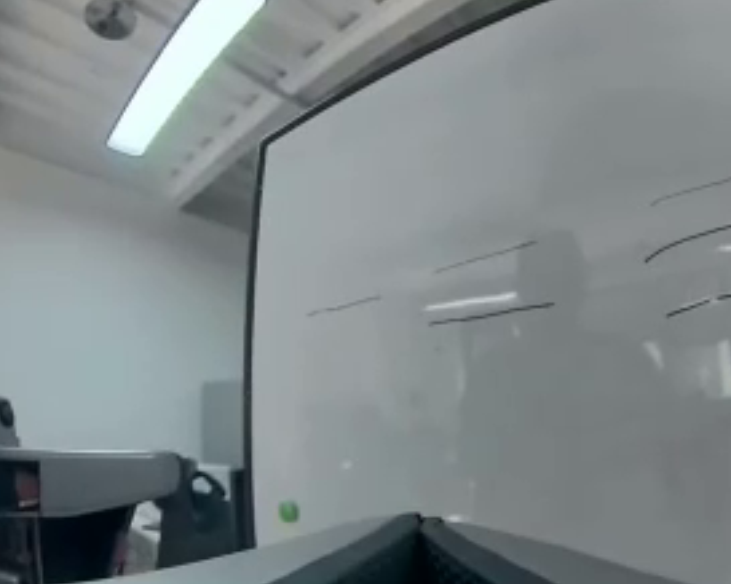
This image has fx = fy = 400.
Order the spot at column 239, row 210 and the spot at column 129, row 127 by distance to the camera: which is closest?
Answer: The spot at column 129, row 127
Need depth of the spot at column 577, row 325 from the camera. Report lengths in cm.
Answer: Approximately 34.5 centimetres
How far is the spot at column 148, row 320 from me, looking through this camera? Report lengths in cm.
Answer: Approximately 268.9 centimetres
